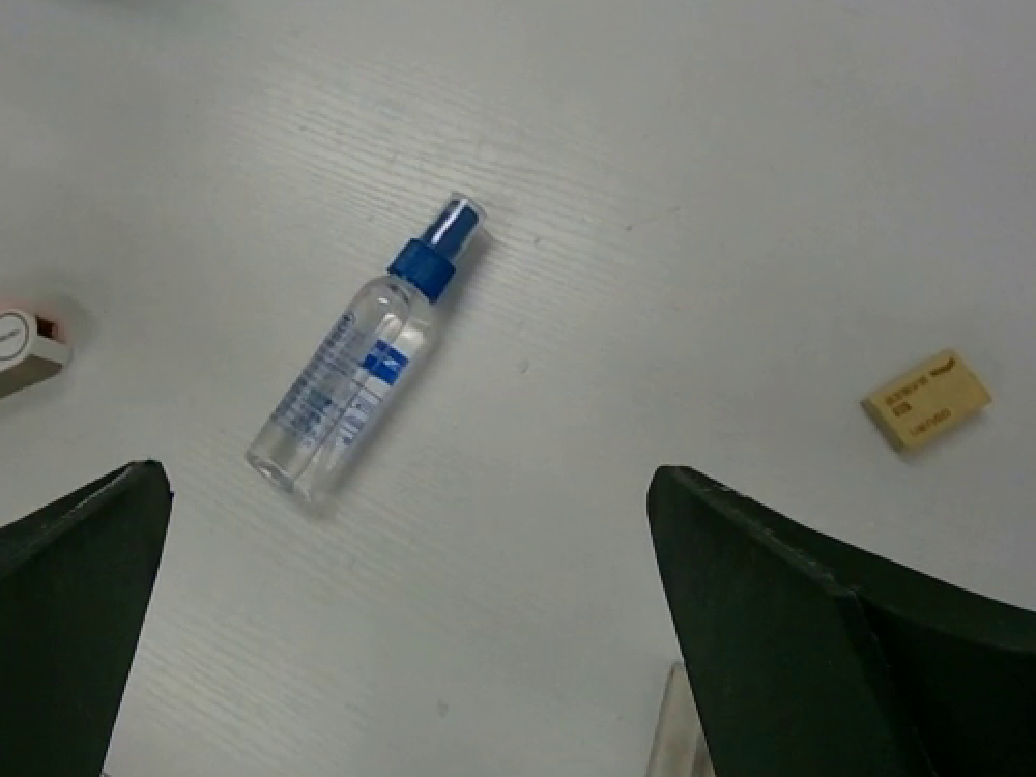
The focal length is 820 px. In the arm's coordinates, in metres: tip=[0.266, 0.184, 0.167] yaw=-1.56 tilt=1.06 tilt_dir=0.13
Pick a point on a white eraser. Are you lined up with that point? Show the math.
White eraser: pixel (676, 755)
Where the gripper would land if lowered straight down: (501, 506)
Error right in the picture ≈ 0.058 m
Error up in the picture ≈ -0.085 m
Picture right, in the arm's axes = (cos(yaw), sin(yaw)) = (cos(-1.56), sin(-1.56)) = (0.011, -1.000)
Picture up, in the arm's axes = (-sin(yaw), cos(yaw)) = (1.000, 0.011)
Move = error right * picture right + error up * picture up = 0.058 * (0.011, -1.000) + (-0.085) * (1.000, 0.011) = (-0.084, -0.059) m
Goal = tip + move = (0.266, 0.184) + (-0.084, -0.059) = (0.182, 0.125) m
Distance to move = sqrt((-0.084)^2 + (-0.059)^2) = 0.103 m
Lined up (within 0.02 m)? 0.103 >= 0.02, so no
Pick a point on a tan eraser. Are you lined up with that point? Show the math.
Tan eraser: pixel (931, 400)
Where the gripper would land if lowered straight down: (501, 506)
Error right in the picture ≈ 0.147 m
Error up in the picture ≈ 0.032 m
Picture right, in the arm's axes = (cos(yaw), sin(yaw)) = (cos(-1.56), sin(-1.56)) = (0.011, -1.000)
Picture up, in the arm's axes = (-sin(yaw), cos(yaw)) = (1.000, 0.011)
Move = error right * picture right + error up * picture up = 0.147 * (0.011, -1.000) + 0.032 * (1.000, 0.011) = (0.034, -0.147) m
Goal = tip + move = (0.266, 0.184) + (0.034, -0.147) = (0.300, 0.037) m
Distance to move = sqrt(0.034^2 + (-0.147)^2) = 0.151 m
Lined up (within 0.02 m)? 0.151 >= 0.02, so no
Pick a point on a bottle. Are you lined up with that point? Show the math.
Bottle: pixel (357, 369)
Where the gripper would land if lowered straight down: (501, 506)
Error right in the picture ≈ -0.051 m
Error up in the picture ≈ 0.051 m
Picture right, in the arm's axes = (cos(yaw), sin(yaw)) = (cos(-1.56), sin(-1.56)) = (0.011, -1.000)
Picture up, in the arm's axes = (-sin(yaw), cos(yaw)) = (1.000, 0.011)
Move = error right * picture right + error up * picture up = -0.051 * (0.011, -1.000) + 0.051 * (1.000, 0.011) = (0.050, 0.052) m
Goal = tip + move = (0.266, 0.184) + (0.050, 0.052) = (0.316, 0.236) m
Distance to move = sqrt(0.050^2 + 0.052^2) = 0.072 m
Lined up (within 0.02 m)? 0.072 >= 0.02, so no
